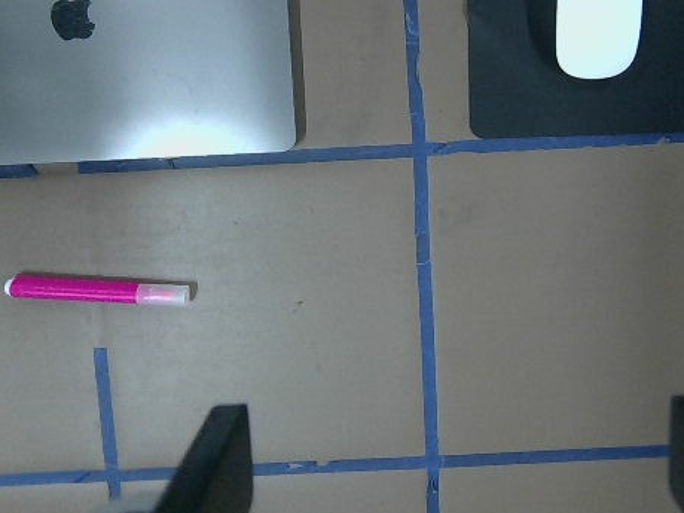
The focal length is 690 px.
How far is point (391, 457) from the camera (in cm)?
53.3
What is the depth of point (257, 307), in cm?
52.0
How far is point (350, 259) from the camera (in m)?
0.516
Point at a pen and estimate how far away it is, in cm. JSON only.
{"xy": [97, 290], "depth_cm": 51.0}
